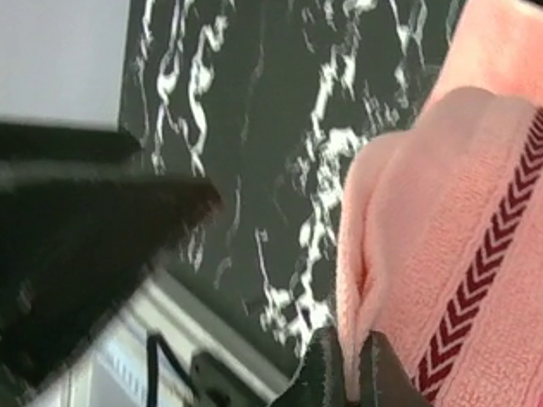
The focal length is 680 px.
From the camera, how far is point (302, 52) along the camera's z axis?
0.41 m

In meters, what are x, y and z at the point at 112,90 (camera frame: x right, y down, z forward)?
(-0.128, -0.091, 0.584)

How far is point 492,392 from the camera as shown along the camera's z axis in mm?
154

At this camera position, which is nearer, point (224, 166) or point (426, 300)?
point (426, 300)

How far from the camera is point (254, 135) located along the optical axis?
45.4 cm

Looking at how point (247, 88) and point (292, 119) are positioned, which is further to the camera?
point (247, 88)

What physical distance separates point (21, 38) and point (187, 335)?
0.862 feet

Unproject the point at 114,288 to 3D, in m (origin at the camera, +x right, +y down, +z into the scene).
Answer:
(-0.044, 0.024, 0.195)

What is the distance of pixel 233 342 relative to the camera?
50.2 centimetres

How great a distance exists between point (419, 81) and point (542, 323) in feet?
0.68

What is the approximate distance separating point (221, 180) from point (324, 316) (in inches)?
5.02

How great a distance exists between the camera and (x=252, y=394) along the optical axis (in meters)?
0.48

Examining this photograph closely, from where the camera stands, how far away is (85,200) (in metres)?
0.19

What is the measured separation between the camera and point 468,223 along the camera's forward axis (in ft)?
0.56

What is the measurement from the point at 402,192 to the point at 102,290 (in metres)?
0.09

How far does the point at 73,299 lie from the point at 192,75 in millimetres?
328

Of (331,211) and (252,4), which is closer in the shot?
(331,211)

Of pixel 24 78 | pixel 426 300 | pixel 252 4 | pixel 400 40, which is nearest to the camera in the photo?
pixel 426 300

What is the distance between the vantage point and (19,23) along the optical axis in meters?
0.56

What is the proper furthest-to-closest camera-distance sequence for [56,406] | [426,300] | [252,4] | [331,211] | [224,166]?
[56,406] > [224,166] > [252,4] > [331,211] > [426,300]

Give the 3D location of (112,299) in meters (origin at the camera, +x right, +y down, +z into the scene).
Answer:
(-0.044, 0.027, 0.193)

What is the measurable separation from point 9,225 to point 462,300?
117 mm

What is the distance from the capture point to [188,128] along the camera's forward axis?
0.51 meters
